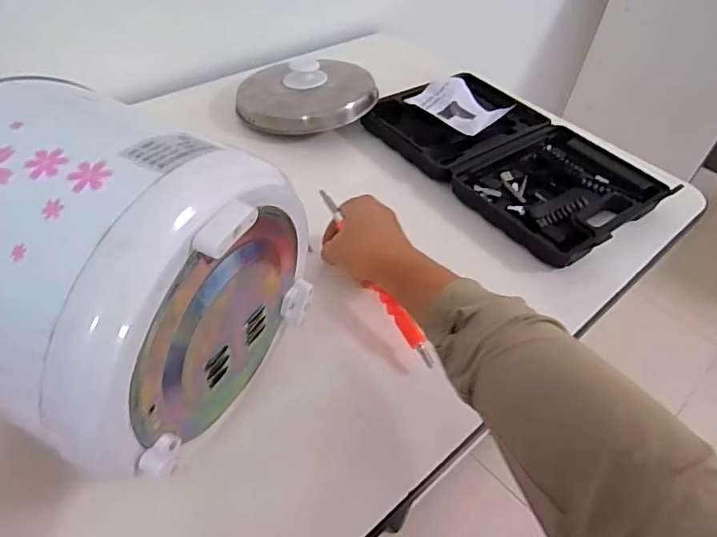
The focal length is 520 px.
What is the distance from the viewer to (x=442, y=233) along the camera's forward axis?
570mm

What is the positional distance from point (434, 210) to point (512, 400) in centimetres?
32.5

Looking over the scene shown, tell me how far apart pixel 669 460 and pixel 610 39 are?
1.551 metres

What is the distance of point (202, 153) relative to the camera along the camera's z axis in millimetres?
278

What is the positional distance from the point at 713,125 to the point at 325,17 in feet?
3.566

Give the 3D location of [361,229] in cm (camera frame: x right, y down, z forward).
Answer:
(0.2, -3.2, 42.9)

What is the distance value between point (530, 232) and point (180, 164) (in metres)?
0.398

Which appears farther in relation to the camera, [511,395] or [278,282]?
[278,282]

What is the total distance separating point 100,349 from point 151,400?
53 millimetres

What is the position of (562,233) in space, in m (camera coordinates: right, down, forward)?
(0.221, -0.038, 0.570)

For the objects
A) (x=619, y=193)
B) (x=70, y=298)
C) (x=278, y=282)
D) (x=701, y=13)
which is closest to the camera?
(x=70, y=298)

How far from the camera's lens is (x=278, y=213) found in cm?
32.3

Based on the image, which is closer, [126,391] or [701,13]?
[126,391]

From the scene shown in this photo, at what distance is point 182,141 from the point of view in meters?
0.286

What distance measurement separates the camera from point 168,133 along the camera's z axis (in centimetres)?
28.7

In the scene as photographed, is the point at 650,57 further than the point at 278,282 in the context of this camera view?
Yes

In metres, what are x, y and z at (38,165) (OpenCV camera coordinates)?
(-0.158, -0.051, 0.258)

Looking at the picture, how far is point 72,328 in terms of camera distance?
23.4 cm

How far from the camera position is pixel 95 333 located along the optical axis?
23.5 centimetres

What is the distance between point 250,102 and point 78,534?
505mm

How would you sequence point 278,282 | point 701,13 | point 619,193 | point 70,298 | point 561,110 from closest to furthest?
point 70,298, point 278,282, point 619,193, point 701,13, point 561,110

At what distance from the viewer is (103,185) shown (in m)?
0.249

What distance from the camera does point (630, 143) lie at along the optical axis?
1.523m
